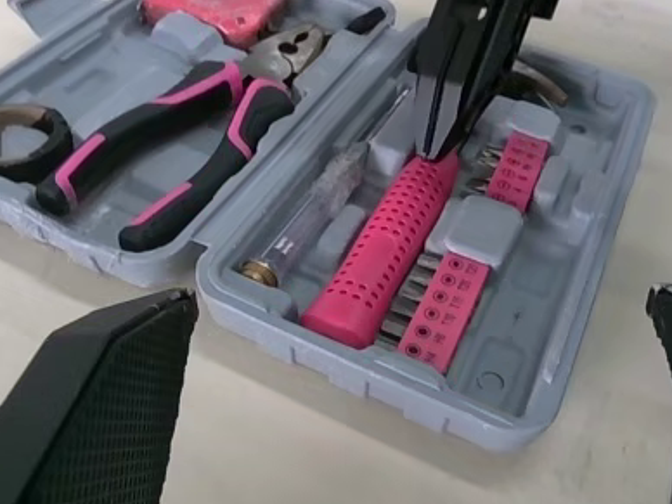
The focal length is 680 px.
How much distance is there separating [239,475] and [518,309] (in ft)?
0.345

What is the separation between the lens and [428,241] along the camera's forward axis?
0.789 ft

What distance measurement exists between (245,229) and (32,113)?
0.364 feet

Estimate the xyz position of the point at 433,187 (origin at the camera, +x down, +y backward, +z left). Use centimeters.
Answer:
(-2.4, -25.5, -3.7)

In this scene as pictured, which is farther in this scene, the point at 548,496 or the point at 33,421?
the point at 548,496

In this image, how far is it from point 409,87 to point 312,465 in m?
0.176

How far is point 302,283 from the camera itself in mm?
232

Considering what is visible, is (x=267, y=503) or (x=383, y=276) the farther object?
(x=383, y=276)

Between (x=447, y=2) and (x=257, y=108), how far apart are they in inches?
3.38

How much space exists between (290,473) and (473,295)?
0.262ft

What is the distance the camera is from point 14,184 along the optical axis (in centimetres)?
24.6

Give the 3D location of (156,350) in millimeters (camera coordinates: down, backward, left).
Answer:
(12, -86, 22)

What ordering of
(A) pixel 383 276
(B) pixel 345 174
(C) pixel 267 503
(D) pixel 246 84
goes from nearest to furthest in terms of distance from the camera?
(C) pixel 267 503 < (A) pixel 383 276 < (B) pixel 345 174 < (D) pixel 246 84

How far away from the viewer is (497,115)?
0.942 feet

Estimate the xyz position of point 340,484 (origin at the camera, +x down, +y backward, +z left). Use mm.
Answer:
(67, -197, -1)

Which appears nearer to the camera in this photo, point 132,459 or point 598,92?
point 132,459

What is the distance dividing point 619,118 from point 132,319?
0.277 meters

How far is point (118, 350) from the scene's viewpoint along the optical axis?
0.244 feet

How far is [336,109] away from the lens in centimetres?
28.1

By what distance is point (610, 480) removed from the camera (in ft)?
0.653

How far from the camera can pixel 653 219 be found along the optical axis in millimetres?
274

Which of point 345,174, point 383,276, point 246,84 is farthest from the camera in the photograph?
point 246,84

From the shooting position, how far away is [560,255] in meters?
0.246
